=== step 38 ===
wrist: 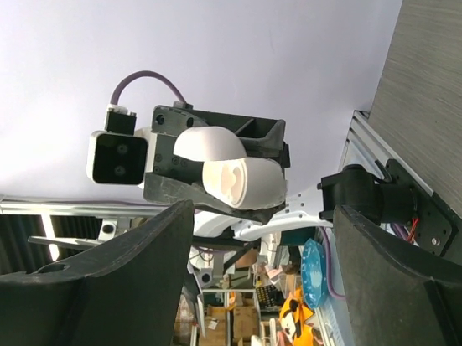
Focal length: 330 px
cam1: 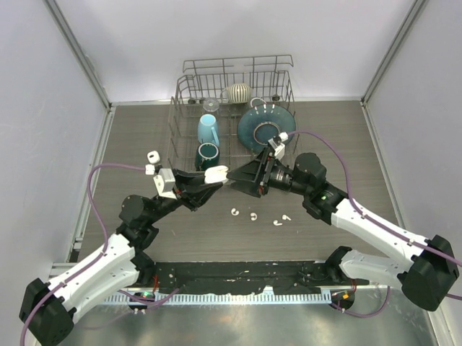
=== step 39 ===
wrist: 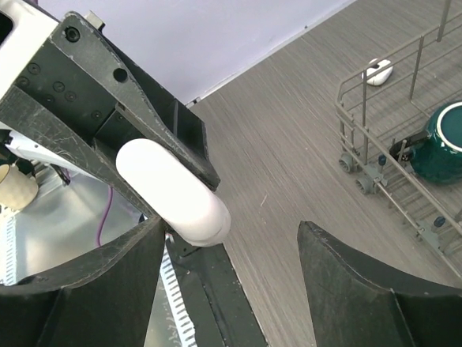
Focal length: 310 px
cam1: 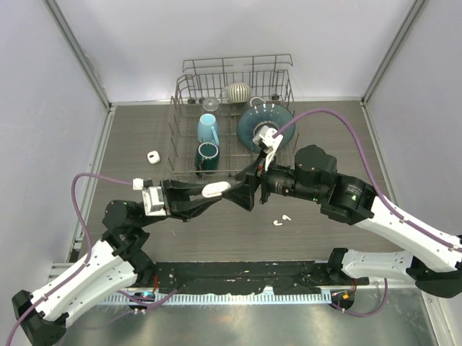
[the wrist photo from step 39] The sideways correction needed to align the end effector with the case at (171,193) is one inch to the left.
